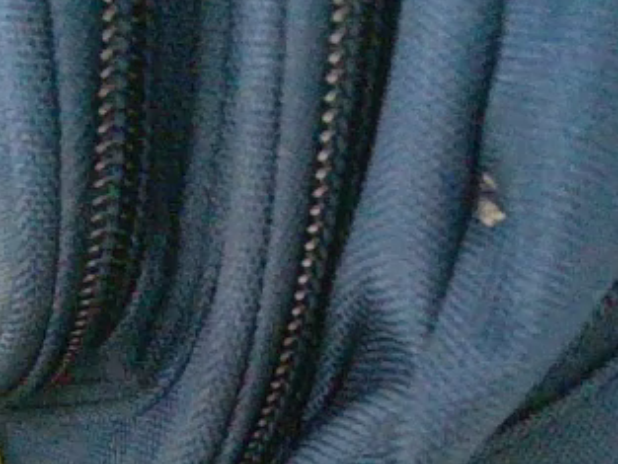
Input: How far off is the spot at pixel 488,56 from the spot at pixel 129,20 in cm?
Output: 3.1
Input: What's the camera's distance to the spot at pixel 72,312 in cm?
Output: 7.7
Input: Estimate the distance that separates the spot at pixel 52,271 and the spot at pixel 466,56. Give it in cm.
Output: 4.3
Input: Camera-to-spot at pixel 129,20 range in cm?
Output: 6.9
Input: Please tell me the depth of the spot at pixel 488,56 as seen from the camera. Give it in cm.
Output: 6.6
